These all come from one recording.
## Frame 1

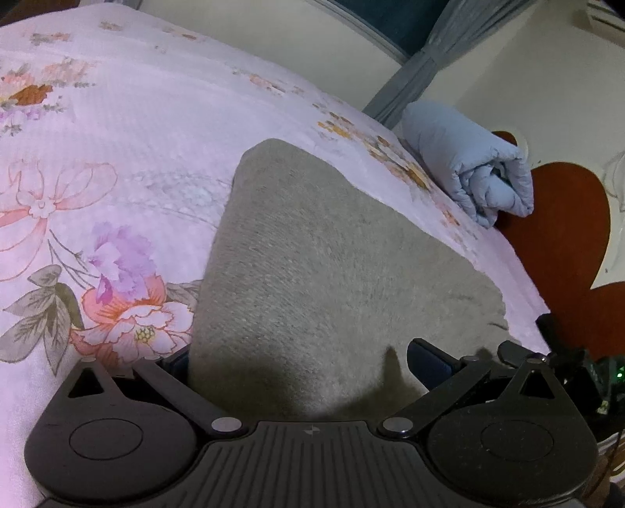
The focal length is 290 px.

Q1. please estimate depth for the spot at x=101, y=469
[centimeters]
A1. Around 3.6 cm.

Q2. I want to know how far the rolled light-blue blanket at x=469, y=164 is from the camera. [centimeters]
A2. Around 82.8 cm.

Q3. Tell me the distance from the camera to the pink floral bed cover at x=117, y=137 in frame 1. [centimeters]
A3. Around 19.5 cm.

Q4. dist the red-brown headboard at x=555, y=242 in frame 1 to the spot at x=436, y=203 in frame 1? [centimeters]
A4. Around 69.9 cm.

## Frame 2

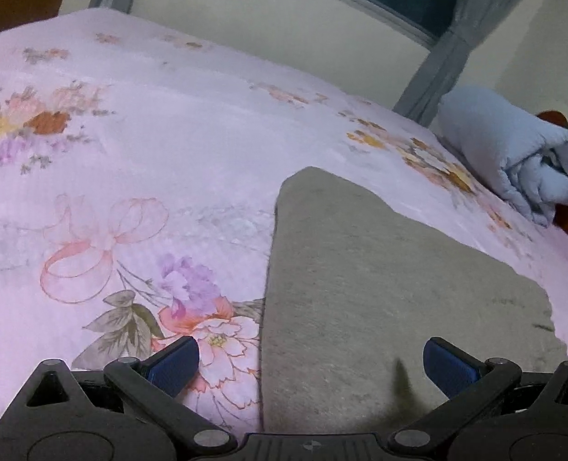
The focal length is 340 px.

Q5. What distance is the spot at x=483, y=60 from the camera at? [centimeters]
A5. Around 156.6 cm.

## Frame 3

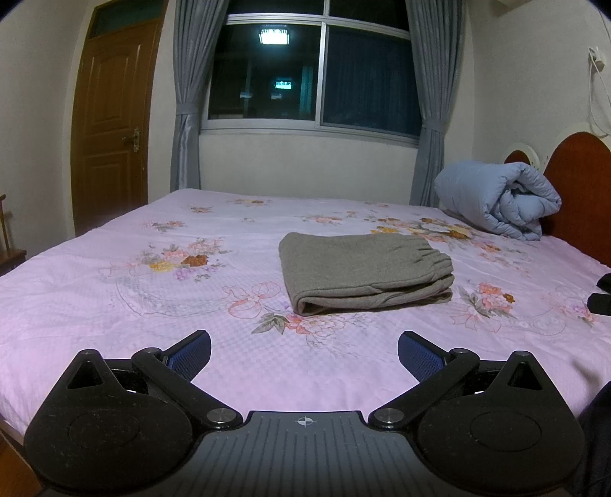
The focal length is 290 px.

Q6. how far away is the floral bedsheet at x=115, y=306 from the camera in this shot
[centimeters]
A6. Around 35.3 cm.

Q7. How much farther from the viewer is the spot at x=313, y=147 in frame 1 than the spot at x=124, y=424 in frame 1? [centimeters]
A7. Around 37.6 cm.

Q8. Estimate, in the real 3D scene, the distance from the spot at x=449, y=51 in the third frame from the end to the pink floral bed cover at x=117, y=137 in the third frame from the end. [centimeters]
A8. Around 187.3 cm.

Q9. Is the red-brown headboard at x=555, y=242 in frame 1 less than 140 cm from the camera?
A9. Yes.

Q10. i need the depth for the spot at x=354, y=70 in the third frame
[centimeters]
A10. Around 170.4 cm.

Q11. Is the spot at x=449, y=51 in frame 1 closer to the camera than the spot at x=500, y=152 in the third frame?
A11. Yes.

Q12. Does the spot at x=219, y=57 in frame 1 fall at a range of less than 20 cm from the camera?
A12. No.

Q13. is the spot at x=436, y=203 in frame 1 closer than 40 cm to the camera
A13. No.

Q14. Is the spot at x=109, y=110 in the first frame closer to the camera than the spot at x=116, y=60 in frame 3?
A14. Yes.

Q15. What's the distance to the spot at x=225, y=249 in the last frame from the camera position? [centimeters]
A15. Around 63.4 cm.

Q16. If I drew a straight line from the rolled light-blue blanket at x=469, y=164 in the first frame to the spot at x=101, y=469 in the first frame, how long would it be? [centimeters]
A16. Around 104.3 cm.

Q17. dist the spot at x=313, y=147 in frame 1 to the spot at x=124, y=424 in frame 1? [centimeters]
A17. Around 44.1 cm.

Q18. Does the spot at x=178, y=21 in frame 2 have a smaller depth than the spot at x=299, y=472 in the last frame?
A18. No.

